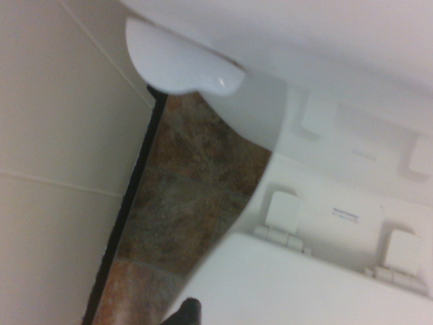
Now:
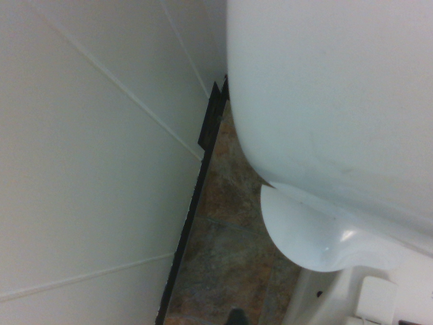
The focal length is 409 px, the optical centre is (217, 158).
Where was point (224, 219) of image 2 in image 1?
[175, 171]
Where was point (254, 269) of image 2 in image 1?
[200, 218]
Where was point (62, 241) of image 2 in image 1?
out of view
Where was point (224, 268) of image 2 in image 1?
[173, 217]
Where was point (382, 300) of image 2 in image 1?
[288, 211]
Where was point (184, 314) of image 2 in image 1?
[132, 259]
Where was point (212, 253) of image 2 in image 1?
[161, 203]
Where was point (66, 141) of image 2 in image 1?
out of view
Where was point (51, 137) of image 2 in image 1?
out of view
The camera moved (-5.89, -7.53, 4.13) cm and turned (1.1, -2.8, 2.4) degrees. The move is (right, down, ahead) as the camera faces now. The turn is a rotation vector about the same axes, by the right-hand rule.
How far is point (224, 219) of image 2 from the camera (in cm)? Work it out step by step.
Same point in image 1: (175, 171)
Lens distortion: small
With the camera's turn undone = (175, 171) rotated by (-1.1, 2.8, -2.4) degrees = (196, 180)
Shift in y = 180 − 219 = -39 px
Pixels from centre = 180 − 158 = 22 px
Depth = (focal length × move down − pixels from centre × move ahead) / shift = (409 × (-7.53) − 22 × 4.13) / (-39) = (-3079.77 − 90.86) / (-39) = -3170.63 / (-39) = 81.3 cm
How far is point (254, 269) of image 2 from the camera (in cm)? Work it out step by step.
Same point in image 1: (200, 218)
Lens distortion: small
With the camera's turn undone = (200, 218) rotated by (-1.1, 2.8, -2.4) degrees = (223, 226)
Shift in y = 226 − 269 = -43 px
Pixels from centre = 226 − 158 = 68 px
Depth = (focal length × move down − pixels from centre × move ahead) / shift = (409 × (-7.53) − 68 × 4.13) / (-43) = (-3079.77 − 280.84) / (-43) = -3360.61 / (-43) = 78.2 cm
